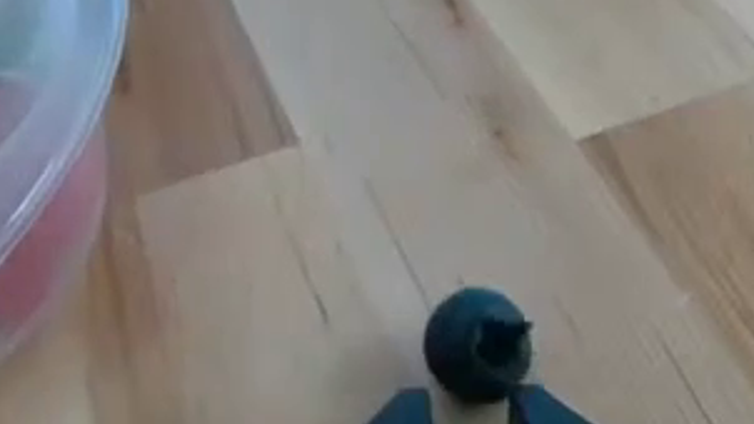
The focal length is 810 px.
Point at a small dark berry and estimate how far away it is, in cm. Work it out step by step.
Position in the image: (475, 335)
Endpoints: (441, 383), (517, 307)
Size in pixels = √((517 − 441)² + (383 − 307)²) = 107 px
True size ≈ 1.5 cm
Depth = focal length × true size ÷ size in pixels = 810 × 1.5 ÷ 107 = 11.4 cm
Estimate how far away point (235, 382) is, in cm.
11.3
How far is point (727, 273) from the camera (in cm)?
12.2
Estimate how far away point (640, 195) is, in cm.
13.0
